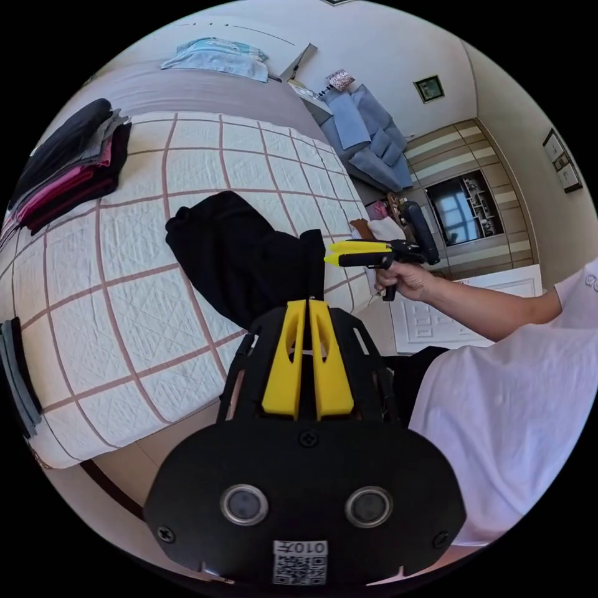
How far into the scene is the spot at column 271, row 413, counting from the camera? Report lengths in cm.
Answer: ~6.0 cm
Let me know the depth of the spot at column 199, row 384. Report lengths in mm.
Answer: ~304 mm
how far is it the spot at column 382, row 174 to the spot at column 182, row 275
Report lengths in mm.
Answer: ~2841 mm
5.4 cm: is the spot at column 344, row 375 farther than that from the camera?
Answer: yes
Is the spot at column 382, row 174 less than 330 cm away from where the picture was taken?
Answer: yes
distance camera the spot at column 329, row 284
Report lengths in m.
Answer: ~0.576 m
